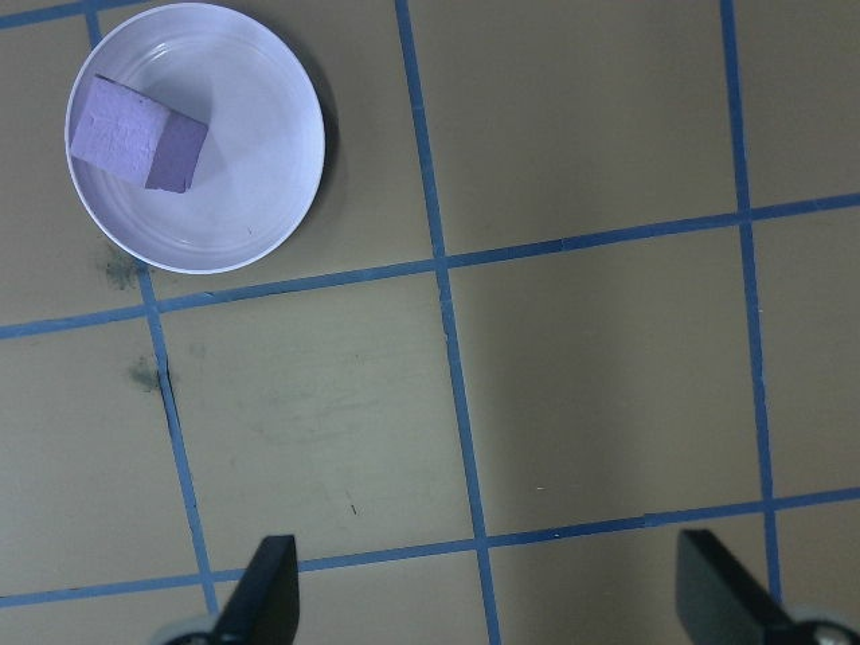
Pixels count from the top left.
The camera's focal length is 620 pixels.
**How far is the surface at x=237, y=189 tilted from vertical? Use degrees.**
about 89 deg

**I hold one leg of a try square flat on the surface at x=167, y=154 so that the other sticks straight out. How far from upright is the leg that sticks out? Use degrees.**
about 86 deg

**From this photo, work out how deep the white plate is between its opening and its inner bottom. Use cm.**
about 2.3 cm

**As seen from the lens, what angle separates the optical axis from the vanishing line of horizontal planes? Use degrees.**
about 82 deg

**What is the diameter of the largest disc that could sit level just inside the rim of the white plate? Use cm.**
about 18.8 cm

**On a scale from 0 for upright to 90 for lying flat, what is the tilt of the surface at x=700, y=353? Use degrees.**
about 90 deg

